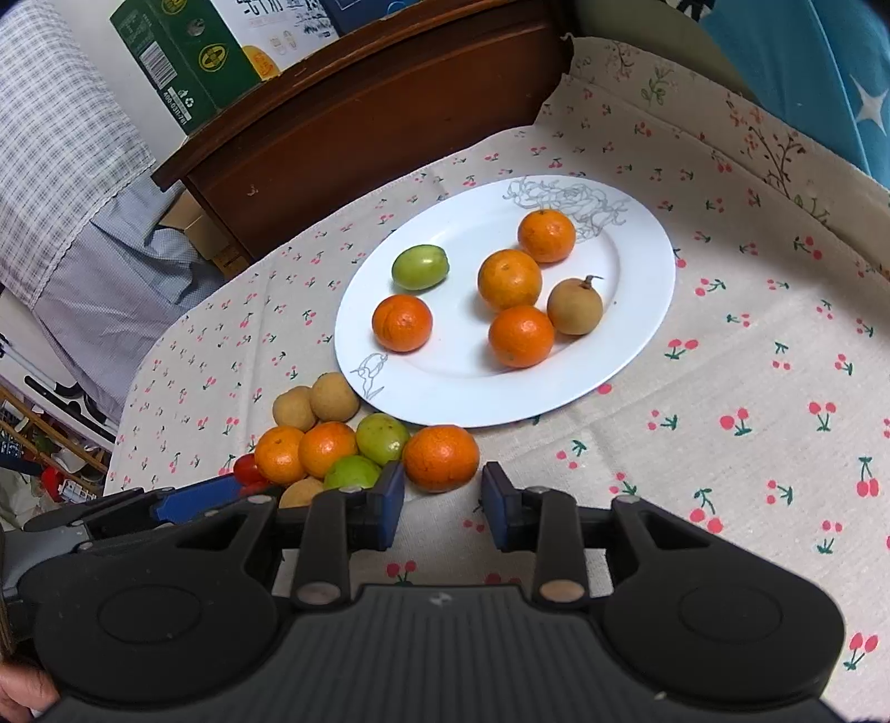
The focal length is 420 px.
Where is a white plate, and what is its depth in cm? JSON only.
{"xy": [452, 380], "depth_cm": 20.3}
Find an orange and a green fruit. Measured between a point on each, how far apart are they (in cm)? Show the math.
Orange: pixel (440, 457), depth ≈ 16.1 cm
Green fruit: pixel (418, 267), depth ≈ 24.5 cm
Difference in the image plane ≈ 9.8 cm
Depth difference = 24.5 − 16.1 = 8.4 cm
Straight-line distance = √(difference in the image plane² + depth difference²) = √(9.8² + 8.4²) = 12.9 cm
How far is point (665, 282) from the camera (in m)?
0.178
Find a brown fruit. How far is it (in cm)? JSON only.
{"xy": [573, 305], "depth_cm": 17.6}
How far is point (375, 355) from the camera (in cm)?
23.1
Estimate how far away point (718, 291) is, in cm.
17.5
